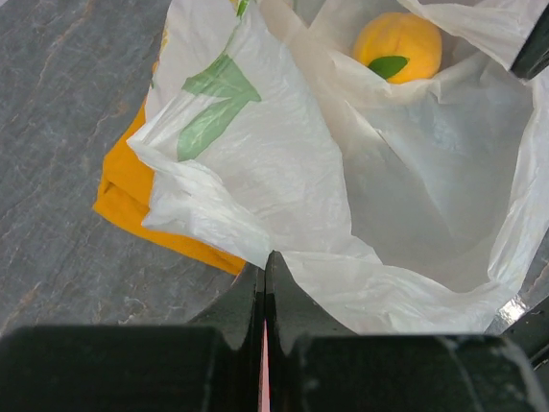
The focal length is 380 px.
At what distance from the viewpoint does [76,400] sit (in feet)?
0.10

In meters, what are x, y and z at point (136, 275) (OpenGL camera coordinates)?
(-0.146, -0.074, -0.396)

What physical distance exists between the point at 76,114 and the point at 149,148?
14.65 inches

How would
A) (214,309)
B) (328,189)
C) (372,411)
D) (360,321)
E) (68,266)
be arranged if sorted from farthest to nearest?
(68,266), (328,189), (360,321), (214,309), (372,411)

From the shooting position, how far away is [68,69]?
475 millimetres

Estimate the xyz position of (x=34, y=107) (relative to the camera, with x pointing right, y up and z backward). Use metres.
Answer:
(-0.306, 0.126, -0.472)

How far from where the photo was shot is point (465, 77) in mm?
323

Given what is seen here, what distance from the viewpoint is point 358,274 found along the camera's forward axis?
0.15 meters

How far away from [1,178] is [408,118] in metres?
0.47

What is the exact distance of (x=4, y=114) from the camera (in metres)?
0.48

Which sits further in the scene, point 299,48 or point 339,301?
point 299,48

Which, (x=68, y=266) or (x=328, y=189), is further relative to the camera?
(x=68, y=266)

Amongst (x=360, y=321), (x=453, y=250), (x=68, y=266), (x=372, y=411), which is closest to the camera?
(x=372, y=411)

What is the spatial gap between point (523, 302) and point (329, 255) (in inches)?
10.50

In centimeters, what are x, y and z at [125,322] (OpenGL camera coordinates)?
(-15.6, -12.1, -38.7)

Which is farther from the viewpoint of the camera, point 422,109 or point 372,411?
point 422,109

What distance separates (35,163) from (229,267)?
28.3 cm

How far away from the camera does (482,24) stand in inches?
10.79

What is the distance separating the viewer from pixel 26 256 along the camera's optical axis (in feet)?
1.40

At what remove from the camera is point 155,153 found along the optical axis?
14.7 centimetres

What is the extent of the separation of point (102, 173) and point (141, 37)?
179 mm

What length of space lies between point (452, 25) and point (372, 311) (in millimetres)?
244

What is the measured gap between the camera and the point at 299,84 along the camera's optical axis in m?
0.19
